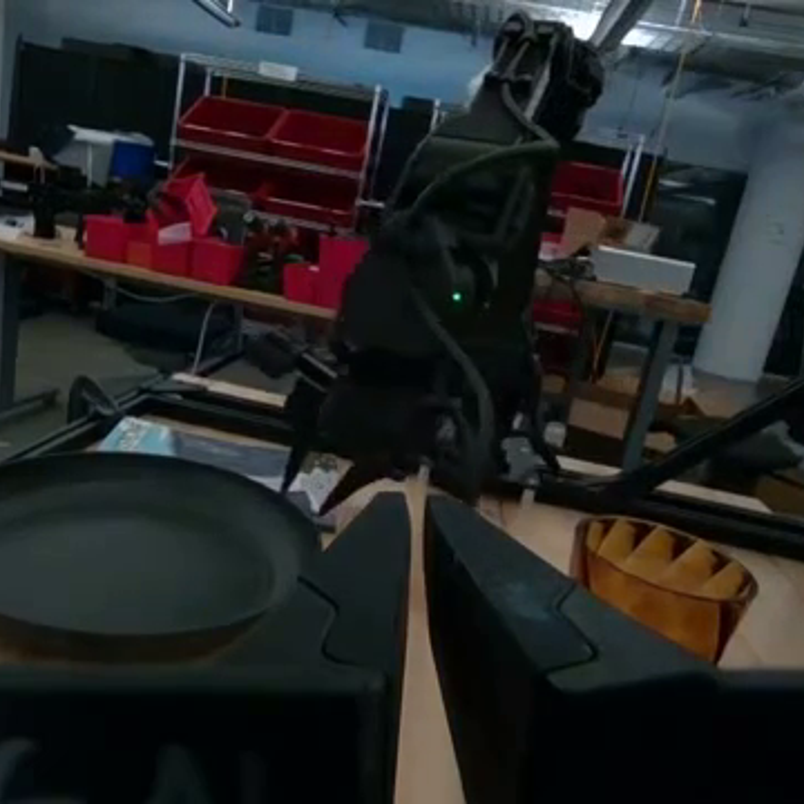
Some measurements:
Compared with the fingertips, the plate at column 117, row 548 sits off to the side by 180 millimeters to the left.
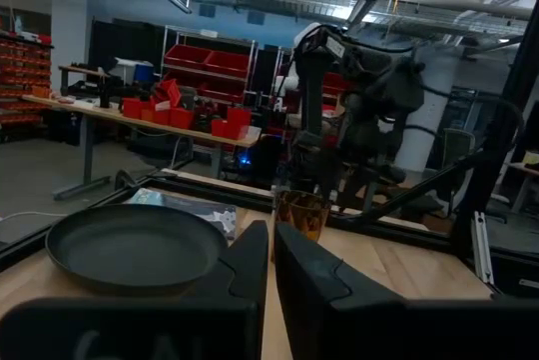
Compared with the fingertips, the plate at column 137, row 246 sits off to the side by 181 millimeters to the left.
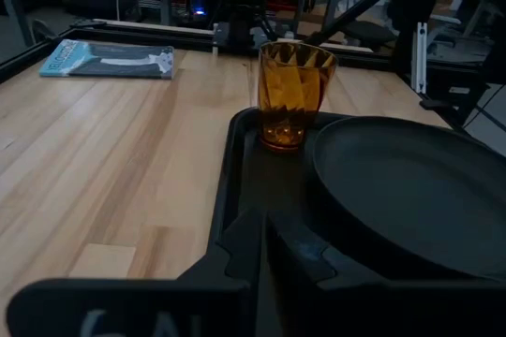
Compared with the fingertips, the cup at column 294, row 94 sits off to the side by 50 millimeters to the right.
